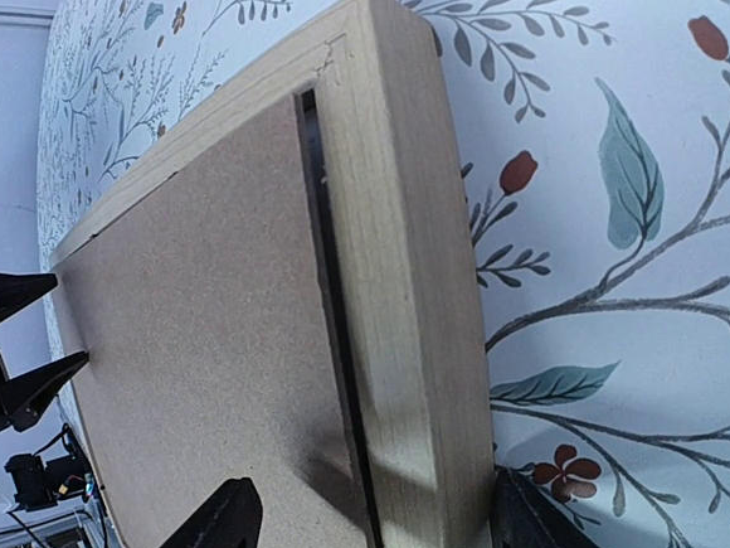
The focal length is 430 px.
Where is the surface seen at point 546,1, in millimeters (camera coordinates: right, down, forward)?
(39, -59, 74)

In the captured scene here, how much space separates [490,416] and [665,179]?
0.064 metres

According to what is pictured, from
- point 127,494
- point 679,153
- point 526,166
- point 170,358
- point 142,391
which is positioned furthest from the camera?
point 127,494

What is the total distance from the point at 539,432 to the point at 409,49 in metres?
0.090

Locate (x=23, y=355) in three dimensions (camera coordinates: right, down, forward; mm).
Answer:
(-649, 152, 626)

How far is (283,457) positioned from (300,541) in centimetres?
3.0

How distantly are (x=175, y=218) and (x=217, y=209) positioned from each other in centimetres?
2.9

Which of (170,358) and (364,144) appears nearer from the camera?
(364,144)

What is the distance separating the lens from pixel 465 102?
0.091 meters

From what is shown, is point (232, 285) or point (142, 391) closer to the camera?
point (232, 285)

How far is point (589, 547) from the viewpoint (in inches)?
2.21

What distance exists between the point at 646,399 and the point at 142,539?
351mm

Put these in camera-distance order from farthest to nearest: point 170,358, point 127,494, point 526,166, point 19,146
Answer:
point 19,146, point 127,494, point 170,358, point 526,166

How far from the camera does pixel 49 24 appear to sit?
0.554 m

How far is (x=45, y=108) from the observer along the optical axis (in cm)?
49.4

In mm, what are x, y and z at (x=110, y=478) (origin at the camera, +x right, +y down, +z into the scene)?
(-221, 175, 298)

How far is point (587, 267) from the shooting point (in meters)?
0.078

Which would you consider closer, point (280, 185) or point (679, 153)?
point (679, 153)

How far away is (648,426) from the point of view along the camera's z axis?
7.1 cm

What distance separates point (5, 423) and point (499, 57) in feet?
1.199

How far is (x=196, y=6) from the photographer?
6.50 inches

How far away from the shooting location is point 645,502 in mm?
71

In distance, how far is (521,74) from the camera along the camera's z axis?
0.081 meters
